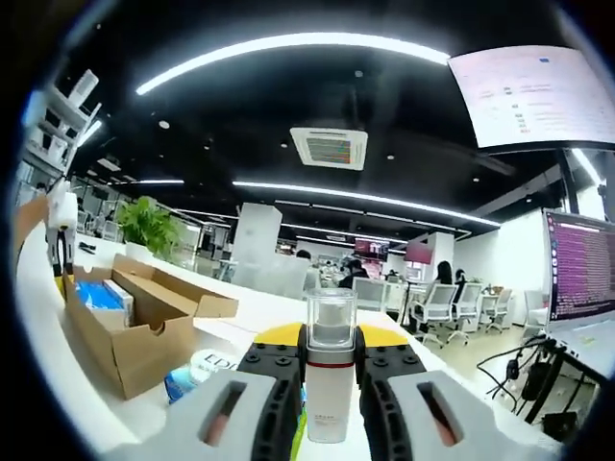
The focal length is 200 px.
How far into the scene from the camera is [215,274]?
446.8cm

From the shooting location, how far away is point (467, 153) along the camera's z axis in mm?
2127

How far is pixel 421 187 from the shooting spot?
10.597ft

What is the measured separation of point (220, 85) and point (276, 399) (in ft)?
8.911

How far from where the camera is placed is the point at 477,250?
4132mm

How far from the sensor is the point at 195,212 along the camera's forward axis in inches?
182.76

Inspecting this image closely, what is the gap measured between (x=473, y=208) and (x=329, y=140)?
134.32 inches

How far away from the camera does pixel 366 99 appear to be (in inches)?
70.94

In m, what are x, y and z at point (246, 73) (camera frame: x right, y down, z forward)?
(-0.836, -1.731, 1.559)

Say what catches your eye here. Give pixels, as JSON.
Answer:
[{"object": "shoe box", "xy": [130, 336]}, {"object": "clear cap", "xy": [332, 332]}]

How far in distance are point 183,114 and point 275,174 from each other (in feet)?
6.656

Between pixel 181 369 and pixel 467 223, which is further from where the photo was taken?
pixel 467 223

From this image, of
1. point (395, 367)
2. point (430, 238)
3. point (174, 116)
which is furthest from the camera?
point (430, 238)

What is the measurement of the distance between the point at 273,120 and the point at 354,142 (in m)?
1.080

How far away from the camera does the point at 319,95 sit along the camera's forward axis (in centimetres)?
184.3

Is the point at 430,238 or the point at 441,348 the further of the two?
the point at 430,238

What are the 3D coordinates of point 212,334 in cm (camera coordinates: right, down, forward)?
(-25.0, 22.9, 36.6)

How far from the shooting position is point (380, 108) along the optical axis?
73.94 inches
